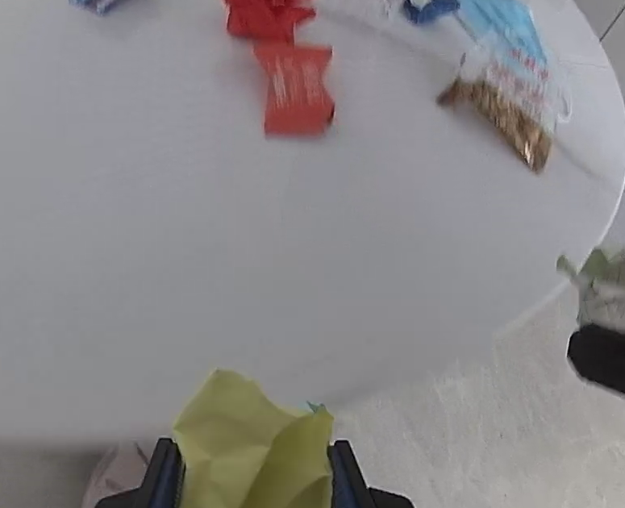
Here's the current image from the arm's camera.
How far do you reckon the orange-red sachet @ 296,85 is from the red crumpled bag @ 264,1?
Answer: Close to 0.089 m.
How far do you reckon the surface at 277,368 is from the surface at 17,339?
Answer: Close to 0.133 m.
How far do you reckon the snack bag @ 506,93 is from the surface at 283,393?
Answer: Close to 0.281 m.
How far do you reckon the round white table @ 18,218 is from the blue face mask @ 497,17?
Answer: Close to 0.461 m.
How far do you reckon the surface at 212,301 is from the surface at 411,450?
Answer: Close to 0.886 m.
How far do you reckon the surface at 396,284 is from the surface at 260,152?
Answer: Close to 0.115 m.
